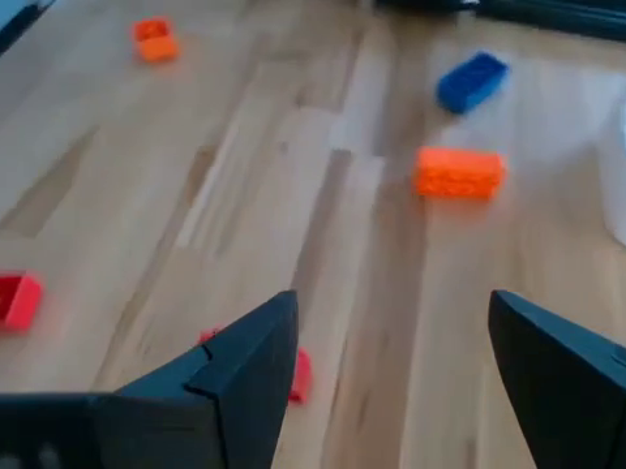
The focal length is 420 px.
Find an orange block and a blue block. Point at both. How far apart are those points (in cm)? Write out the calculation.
Orange block: at (457, 173), depth ≈ 31.1 cm
Blue block: at (468, 85), depth ≈ 36.9 cm
Offset across the image ≈ 9.0 cm
Depth offset = 36.9 − 31.1 = 5.8 cm
Straight-line distance = √(offset across the image² + depth offset²) = √(9.0² + 5.8²) = 10.7 cm
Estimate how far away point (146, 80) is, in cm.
37.6
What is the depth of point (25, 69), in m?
0.373
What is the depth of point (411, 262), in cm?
30.1
